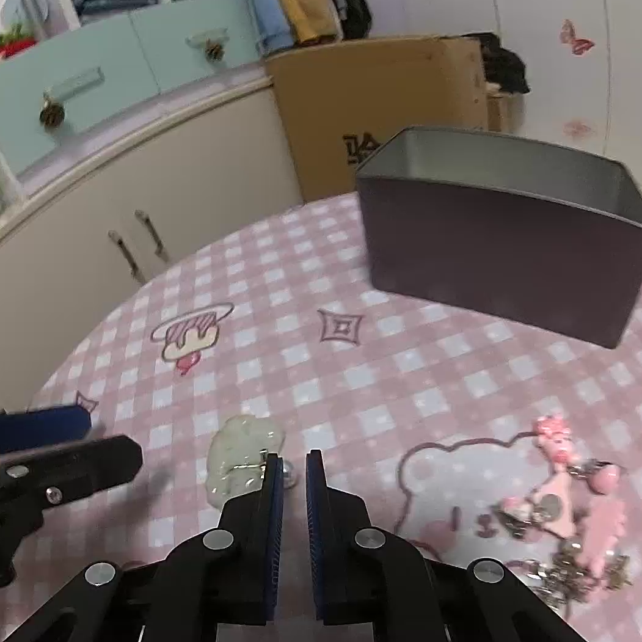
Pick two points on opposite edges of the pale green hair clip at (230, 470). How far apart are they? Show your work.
Physical span ≈ 4.4 cm
Opposite edges: (211, 504), (262, 417)
Span in pixels = √((262 − 211)² + (504 − 417)²) = 101 px
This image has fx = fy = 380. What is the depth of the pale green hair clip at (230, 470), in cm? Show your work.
Depth = focal length × physical span / span in pixels = 380 × 4.4 / 101 = 16.6 cm
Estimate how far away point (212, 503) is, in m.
0.145
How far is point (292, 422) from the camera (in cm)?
16.1
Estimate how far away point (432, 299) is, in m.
0.186
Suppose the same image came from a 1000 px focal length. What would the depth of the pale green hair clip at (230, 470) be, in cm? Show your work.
Depth = focal length × physical span / span in pixels = 1000 × 4.4 / 101 = 43.6 cm
